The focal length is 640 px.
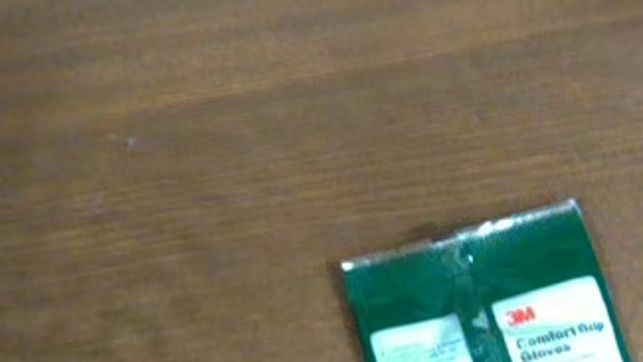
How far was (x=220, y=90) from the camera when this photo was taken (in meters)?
0.434

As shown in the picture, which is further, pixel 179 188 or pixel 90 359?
pixel 179 188

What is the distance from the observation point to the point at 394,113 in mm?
415

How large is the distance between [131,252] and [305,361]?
0.423 ft

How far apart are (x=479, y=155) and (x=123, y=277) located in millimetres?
233

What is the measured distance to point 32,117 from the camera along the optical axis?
0.442 m

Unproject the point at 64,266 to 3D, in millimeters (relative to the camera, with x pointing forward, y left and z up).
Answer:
(403, 162, -54)

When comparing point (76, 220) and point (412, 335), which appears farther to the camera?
point (76, 220)

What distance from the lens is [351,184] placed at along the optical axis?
0.401 meters

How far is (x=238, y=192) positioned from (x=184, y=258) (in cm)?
5.2

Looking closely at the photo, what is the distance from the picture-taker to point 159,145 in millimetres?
425

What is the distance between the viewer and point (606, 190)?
0.383 m

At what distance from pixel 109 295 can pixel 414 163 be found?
0.205m

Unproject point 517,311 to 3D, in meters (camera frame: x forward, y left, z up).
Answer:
(0.351, -0.108, -0.072)

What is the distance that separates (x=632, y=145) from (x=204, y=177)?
0.876 ft

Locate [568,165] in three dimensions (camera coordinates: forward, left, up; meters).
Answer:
(0.391, -0.151, 0.010)

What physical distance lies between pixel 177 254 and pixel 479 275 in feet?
0.600

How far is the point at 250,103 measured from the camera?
0.428 metres

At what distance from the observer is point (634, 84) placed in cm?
40.5

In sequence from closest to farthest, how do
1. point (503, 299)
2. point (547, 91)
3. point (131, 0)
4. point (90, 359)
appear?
point (503, 299) < point (90, 359) < point (547, 91) < point (131, 0)

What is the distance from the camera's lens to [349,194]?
399mm

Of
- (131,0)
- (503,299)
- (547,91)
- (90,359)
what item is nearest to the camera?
(503,299)

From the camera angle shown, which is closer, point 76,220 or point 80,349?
point 80,349
